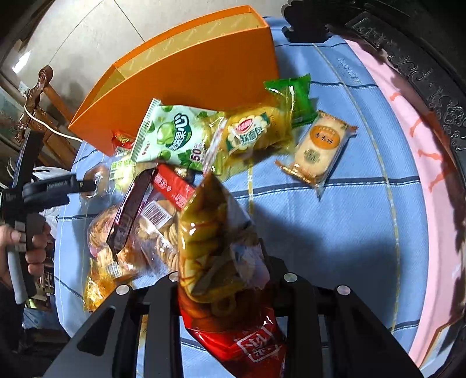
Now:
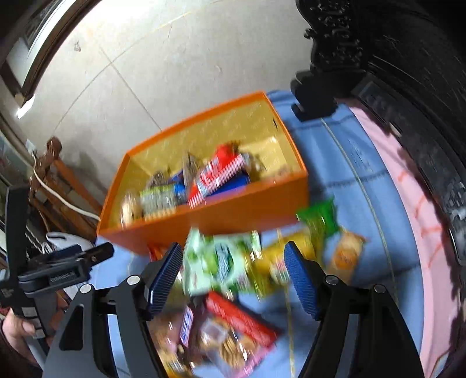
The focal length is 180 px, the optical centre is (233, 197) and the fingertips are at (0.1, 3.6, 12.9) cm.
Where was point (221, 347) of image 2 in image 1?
[159, 239]
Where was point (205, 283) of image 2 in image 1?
[155, 150]
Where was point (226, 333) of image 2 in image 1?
[169, 219]
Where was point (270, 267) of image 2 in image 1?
[229, 130]
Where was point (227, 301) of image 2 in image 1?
[178, 177]
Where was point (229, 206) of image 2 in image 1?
[190, 62]
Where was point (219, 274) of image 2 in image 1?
[173, 144]
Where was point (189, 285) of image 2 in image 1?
[139, 154]
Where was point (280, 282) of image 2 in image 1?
[239, 146]
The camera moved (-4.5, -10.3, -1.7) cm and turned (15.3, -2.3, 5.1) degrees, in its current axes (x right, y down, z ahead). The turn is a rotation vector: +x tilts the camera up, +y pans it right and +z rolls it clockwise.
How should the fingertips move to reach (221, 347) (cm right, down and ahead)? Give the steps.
Match in image 1: (159, 239)
Lens distortion: large, but it has little effect on this depth
With the camera's turn undone = (159, 239) rotated by (-15.3, 2.3, -5.1) degrees = (166, 300)
Shift in x = 166 - 221 = -55 px
Pixels from centre = 166 - 233 = -67 px
Depth = (focal length · move right - pixels from centre · move ahead) / shift = (180 · (-4.5) - (-67) · (-1.7)) / (-55) = (-810 - 113.9) / (-55) = -923.9 / (-55) = 16.8 cm
Right of the camera ≈ -1.4 cm
Down from the camera ≈ 19.0 cm
Offset = (right, down, depth) - fingertips = (-1.4, 19.0, 16.8) - (0.1, 3.6, 12.9) = (-1.5, 15.4, 3.9) cm
Between the fingers? no
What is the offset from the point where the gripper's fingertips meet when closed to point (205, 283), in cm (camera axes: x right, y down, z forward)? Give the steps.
Match in image 1: (155, 150)
Lens distortion: too large to triangulate
Depth ≈ 20.8 cm
Right of the camera ≈ -3.5 cm
Down from the camera ≈ 10.9 cm
Offset = (right, down, depth) - fingertips = (-3.5, 10.9, 20.8) - (0.1, 3.6, 12.9) = (-3.6, 7.3, 7.9) cm
Between the fingers? no
